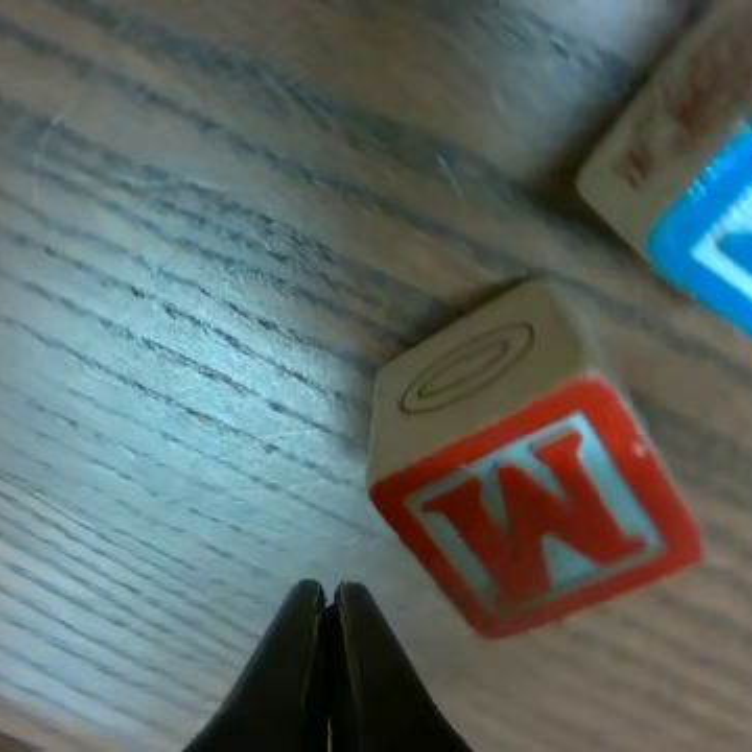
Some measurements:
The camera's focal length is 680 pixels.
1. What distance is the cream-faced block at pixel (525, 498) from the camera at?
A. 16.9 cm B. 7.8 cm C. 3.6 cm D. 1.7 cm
B
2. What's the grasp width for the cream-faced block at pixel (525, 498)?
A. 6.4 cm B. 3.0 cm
B
